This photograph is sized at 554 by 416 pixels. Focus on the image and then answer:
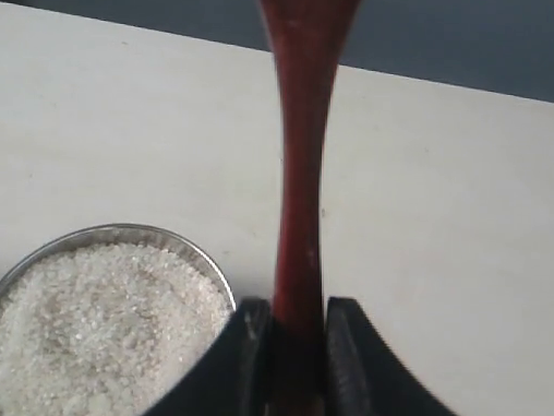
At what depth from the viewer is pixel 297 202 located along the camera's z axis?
10.2cm

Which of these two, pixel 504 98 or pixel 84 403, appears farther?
pixel 504 98

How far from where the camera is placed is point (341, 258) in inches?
15.85

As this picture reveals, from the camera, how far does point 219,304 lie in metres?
0.316

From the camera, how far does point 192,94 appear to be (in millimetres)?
487

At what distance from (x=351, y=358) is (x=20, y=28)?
534mm

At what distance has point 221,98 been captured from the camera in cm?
48.6

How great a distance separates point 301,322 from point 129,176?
0.351 meters

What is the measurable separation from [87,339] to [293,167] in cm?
23.8

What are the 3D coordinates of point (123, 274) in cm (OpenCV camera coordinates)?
(-9.0, 3.9, 32.3)

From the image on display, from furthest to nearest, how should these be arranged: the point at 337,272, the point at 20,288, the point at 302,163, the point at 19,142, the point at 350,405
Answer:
the point at 19,142
the point at 337,272
the point at 20,288
the point at 302,163
the point at 350,405

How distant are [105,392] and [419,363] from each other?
199 mm

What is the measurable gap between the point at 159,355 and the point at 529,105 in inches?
16.38

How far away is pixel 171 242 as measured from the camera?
13.06 inches

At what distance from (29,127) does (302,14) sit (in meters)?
0.414

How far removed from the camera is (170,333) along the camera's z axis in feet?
1.009

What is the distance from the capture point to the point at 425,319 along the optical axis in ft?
1.244

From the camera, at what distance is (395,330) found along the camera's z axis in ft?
1.224

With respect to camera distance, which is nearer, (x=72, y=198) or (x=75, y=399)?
(x=75, y=399)

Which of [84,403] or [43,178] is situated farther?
[43,178]

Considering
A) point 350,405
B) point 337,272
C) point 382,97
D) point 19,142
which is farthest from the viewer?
point 382,97

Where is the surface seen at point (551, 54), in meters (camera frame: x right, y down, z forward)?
(0.406, -0.228, 0.778)

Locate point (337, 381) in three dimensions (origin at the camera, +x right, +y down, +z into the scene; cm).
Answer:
(1.0, 3.0, 9.3)
